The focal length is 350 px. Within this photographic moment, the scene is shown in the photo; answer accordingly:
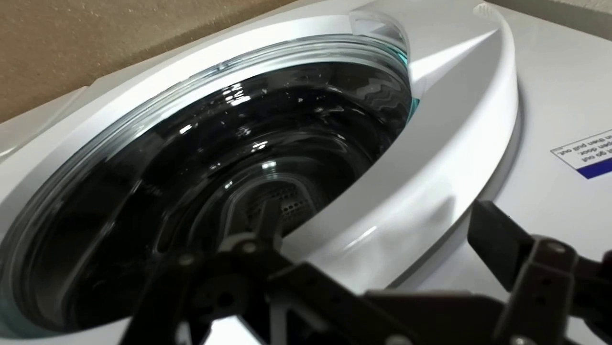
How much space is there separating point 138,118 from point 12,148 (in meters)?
0.319

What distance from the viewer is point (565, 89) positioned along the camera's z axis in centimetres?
24.8

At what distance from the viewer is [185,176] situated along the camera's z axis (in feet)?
1.438

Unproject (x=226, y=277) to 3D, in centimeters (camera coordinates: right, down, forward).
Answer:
(-2.6, 3.3, 11.1)

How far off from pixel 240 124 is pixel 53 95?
62.8 centimetres

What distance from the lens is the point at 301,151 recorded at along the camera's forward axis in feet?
1.383

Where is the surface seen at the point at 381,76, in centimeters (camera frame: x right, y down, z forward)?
(7.5, -10.0, 36.0)

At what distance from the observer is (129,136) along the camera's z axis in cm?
45.5

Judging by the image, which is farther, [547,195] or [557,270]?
[547,195]

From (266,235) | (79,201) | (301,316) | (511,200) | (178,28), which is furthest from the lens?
(178,28)

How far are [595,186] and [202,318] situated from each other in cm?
20.0

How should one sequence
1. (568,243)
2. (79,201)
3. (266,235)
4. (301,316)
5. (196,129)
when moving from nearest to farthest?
1. (301,316)
2. (266,235)
3. (568,243)
4. (79,201)
5. (196,129)

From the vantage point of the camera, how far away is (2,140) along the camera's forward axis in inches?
26.61

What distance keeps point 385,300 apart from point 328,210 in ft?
0.266

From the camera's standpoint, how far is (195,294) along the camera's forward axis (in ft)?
0.321

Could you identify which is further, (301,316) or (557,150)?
(557,150)

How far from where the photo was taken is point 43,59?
77.9 cm

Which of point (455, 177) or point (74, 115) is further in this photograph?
point (74, 115)

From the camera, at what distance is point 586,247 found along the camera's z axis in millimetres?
160

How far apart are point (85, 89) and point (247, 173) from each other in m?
0.571

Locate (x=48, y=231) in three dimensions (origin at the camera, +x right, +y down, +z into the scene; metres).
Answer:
(-0.252, 0.056, 0.340)

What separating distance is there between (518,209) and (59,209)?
0.411 metres

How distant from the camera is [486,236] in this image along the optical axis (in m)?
0.144
